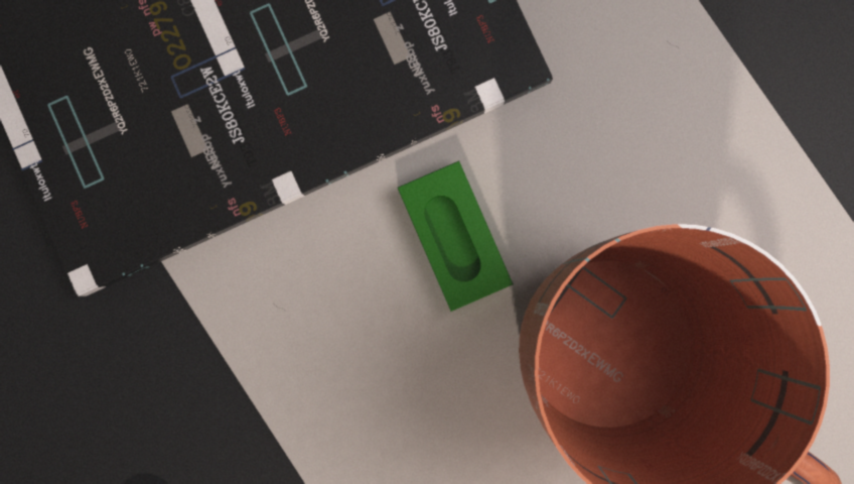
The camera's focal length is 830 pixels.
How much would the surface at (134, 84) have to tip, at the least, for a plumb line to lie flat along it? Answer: 90 deg
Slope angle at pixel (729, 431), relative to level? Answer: 87 deg
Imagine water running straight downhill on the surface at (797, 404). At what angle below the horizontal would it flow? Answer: 90 deg
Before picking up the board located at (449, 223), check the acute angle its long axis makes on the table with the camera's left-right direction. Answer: 67 deg
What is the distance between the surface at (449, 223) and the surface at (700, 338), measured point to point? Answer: 12cm
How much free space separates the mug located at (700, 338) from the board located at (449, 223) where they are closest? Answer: 1cm
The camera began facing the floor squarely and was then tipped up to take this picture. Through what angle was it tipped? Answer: 3 deg
